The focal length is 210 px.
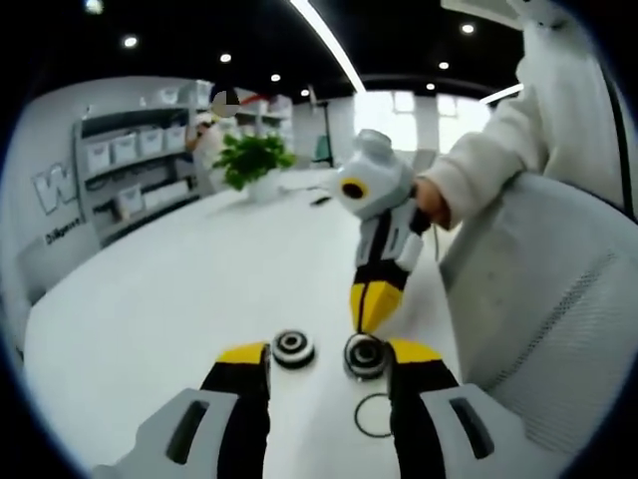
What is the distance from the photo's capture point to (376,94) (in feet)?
13.073

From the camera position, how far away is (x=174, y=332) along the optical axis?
0.214 meters

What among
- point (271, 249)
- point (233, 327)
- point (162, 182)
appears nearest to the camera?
point (233, 327)

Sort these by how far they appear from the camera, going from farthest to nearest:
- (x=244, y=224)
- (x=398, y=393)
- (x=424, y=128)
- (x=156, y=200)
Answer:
(x=424, y=128) > (x=156, y=200) > (x=244, y=224) > (x=398, y=393)

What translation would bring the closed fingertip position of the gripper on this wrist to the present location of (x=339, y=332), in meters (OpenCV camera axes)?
(0.014, 0.039, 0.105)

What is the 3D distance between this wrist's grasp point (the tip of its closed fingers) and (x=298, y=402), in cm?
8.6

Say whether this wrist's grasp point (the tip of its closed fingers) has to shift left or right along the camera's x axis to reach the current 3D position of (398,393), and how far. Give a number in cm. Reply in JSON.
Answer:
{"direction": "right", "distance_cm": 2.7}

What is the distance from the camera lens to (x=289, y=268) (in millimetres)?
350

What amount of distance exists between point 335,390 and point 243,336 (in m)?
0.123

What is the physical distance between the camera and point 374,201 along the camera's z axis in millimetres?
204

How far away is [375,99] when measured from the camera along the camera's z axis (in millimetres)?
4044

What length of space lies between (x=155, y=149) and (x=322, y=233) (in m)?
2.147

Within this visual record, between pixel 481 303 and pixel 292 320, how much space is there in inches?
9.86

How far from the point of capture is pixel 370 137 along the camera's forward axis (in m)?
0.181

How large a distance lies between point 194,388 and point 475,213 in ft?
1.291

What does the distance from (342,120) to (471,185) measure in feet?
16.774

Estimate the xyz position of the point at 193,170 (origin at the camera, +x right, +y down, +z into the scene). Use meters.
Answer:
(-1.777, -1.024, 2.385)

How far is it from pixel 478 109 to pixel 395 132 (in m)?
2.327

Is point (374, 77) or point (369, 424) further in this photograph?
point (374, 77)

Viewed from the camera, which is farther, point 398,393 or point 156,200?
point 156,200

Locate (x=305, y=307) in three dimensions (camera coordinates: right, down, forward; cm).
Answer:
(-2.3, 8.0, 26.1)

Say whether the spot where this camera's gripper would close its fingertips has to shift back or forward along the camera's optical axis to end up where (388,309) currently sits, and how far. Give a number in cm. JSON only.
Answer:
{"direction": "forward", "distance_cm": 5.5}

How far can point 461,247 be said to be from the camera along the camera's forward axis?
0.295 metres

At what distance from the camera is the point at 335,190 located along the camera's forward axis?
0.701 feet

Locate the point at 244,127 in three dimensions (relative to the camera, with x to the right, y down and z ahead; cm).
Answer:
(-133.9, -200.0, 303.0)

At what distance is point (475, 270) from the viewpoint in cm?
25.4

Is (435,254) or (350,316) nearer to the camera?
(350,316)
